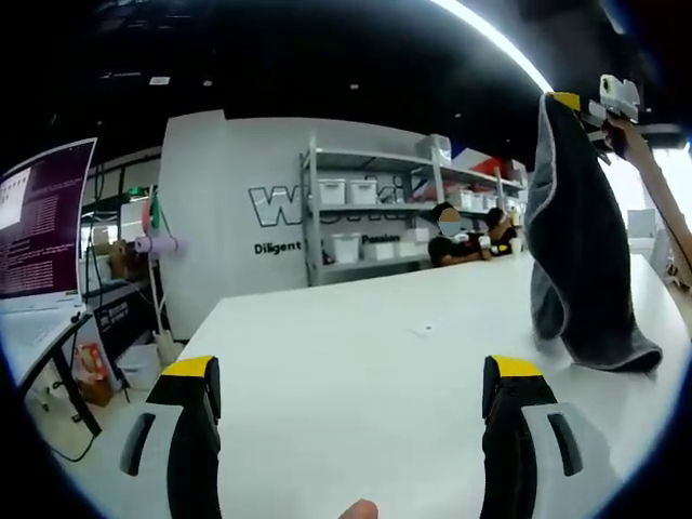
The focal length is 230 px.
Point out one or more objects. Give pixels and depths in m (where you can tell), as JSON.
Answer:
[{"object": "towel", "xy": [579, 233]}, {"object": "white table", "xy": [378, 346], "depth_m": 0.371}, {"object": "monitor", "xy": [43, 222]}]

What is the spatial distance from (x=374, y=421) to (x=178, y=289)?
2573 millimetres

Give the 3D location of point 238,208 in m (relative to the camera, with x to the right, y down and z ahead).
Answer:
(-1.253, -0.570, 2.321)

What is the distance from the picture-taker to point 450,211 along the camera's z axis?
188.0cm

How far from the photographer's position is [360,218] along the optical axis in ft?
9.51

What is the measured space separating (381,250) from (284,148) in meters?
1.69

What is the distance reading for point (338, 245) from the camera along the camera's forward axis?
7.548ft

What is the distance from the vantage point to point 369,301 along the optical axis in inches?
26.69

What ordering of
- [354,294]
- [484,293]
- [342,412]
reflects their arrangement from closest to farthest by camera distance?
[342,412] → [484,293] → [354,294]

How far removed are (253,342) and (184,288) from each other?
2.24 m

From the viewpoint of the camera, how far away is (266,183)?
2.44 m

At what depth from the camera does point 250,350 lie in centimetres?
36.9

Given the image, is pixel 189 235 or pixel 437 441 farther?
pixel 189 235

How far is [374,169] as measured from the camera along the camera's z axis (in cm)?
279.9

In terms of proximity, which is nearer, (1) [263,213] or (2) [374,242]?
(1) [263,213]

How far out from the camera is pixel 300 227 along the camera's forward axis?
261.5 centimetres

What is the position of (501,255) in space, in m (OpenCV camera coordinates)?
(1.068, -0.022, 1.367)

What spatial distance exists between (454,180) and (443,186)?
219 millimetres
